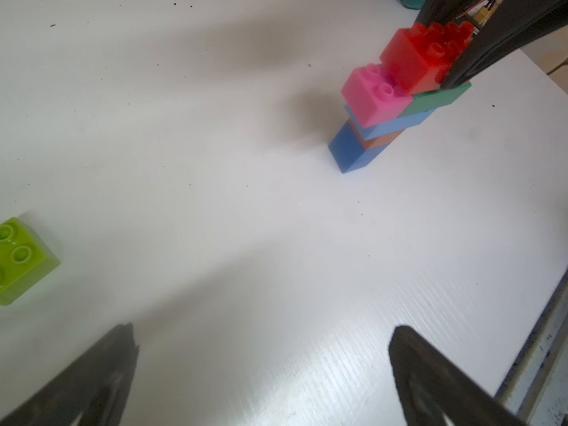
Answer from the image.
> The pink toy block, left of the hand or right of it?
right
> Exercise: find the lateral displacement from the fingertips to the lone lime brick.
left 0.141 m
> Along the gripper's pointing direction, would the lone lime brick lie beyond a 0.1 m advance? True or false?
false
> How far ahead of the fingertips is the pink toy block, measured along the gripper's pointing direction?
0.115 m
> From the hand camera, give the pink toy block's vertical offset from the gripper centerline.
up 0.047 m
